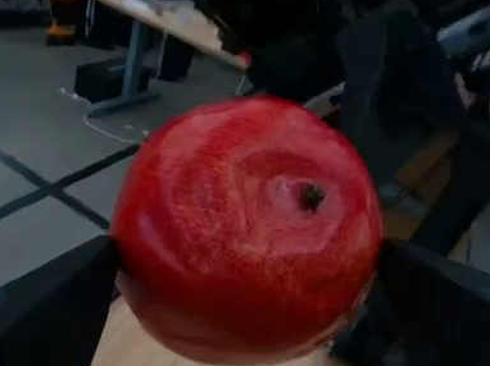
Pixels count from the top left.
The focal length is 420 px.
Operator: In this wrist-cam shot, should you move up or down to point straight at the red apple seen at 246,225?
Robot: up
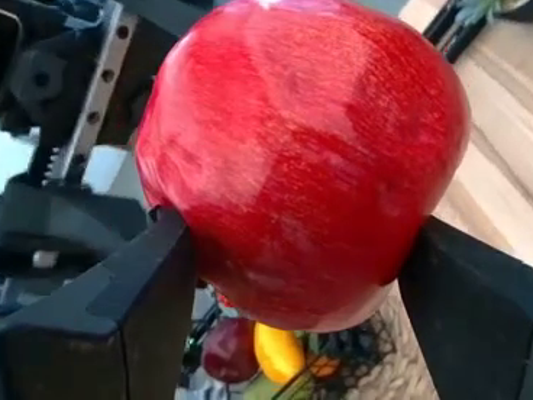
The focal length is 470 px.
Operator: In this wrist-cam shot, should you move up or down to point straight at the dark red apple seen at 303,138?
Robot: up
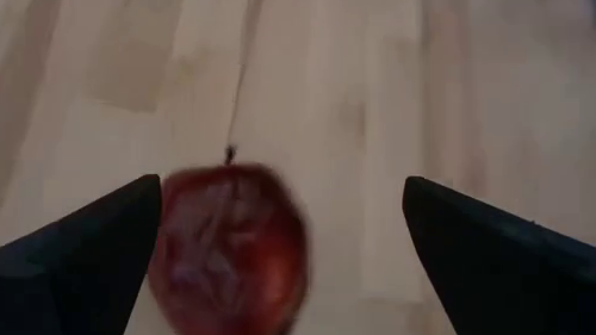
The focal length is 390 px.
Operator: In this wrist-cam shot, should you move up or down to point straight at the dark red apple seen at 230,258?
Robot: down
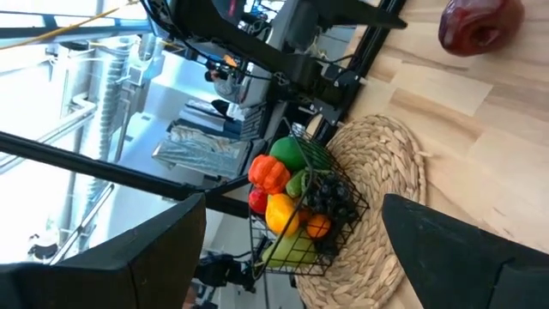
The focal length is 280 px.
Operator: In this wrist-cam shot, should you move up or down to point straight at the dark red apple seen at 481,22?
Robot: up
